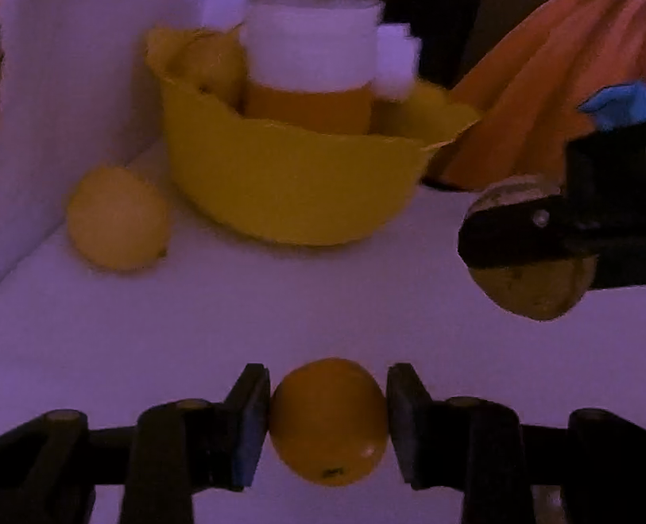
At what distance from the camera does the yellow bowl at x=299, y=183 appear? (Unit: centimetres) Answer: 32.4
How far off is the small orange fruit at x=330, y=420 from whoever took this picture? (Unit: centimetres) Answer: 15.1
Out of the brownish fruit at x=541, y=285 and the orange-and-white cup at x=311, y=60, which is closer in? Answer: brownish fruit
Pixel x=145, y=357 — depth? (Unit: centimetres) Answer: 27.6
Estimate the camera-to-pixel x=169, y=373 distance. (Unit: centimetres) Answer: 27.1
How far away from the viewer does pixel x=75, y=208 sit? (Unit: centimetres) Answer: 29.8
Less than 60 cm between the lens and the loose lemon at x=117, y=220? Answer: Yep.
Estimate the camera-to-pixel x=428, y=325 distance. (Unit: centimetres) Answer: 35.3
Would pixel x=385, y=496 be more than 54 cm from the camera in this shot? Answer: Nope.
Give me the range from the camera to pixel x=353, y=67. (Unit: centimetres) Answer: 33.7
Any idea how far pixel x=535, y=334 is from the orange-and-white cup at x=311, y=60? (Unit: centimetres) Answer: 22.4
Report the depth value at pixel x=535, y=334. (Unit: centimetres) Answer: 36.9
